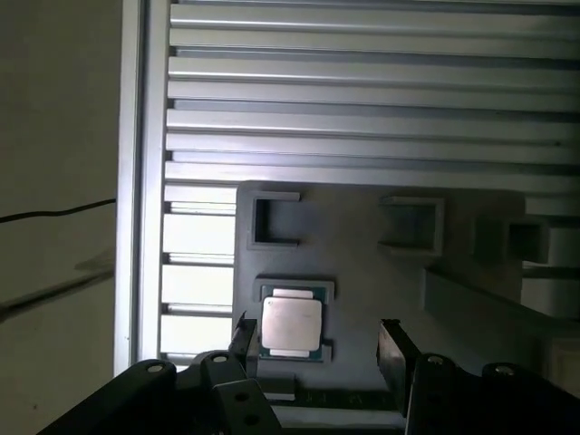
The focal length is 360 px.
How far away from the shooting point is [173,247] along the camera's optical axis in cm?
27.8

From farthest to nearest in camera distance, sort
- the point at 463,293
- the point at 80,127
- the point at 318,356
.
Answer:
the point at 80,127 > the point at 318,356 > the point at 463,293

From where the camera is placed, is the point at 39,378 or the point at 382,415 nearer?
the point at 382,415

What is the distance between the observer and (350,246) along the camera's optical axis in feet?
0.88

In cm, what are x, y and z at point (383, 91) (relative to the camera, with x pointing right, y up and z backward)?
(7.1, 9.9, -27.1)

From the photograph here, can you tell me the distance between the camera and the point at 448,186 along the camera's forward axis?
271mm

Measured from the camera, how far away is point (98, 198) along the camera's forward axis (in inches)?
43.25

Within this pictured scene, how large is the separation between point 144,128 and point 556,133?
1.038 feet

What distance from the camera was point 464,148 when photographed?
0.891 ft

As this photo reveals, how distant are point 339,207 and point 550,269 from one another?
0.561ft

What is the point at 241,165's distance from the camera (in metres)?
0.27

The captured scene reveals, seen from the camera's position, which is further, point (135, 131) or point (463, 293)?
point (135, 131)

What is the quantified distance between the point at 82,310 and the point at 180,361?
1022 millimetres

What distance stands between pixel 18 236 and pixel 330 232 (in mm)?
1215

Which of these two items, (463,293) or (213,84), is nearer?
(463,293)

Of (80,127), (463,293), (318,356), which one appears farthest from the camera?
(80,127)

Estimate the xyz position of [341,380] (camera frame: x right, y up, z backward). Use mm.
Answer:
(38, -121, -272)

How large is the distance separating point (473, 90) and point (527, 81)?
0.136 feet

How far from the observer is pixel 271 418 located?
3.08 inches

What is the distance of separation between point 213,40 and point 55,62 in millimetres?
1111

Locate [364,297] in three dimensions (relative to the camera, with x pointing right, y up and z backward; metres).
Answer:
(0.056, -0.057, -0.270)

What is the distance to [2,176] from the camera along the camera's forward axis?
1096 mm

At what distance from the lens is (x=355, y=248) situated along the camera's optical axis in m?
0.27
